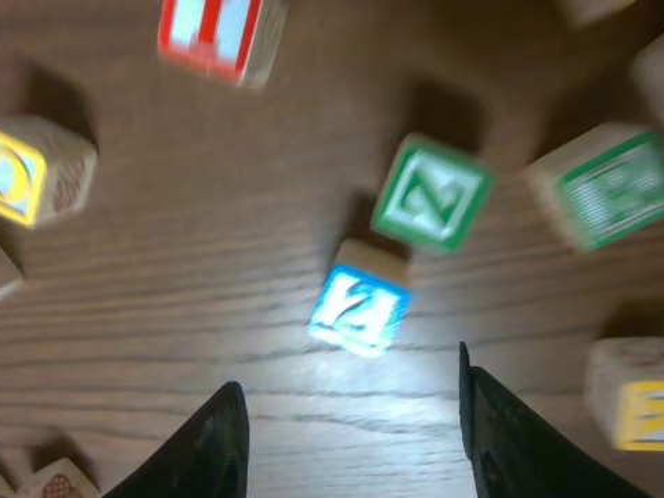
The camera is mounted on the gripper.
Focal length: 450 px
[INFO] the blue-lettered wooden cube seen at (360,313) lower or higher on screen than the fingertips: higher
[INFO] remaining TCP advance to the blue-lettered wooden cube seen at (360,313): 2.5 inches
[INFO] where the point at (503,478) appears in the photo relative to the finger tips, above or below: below
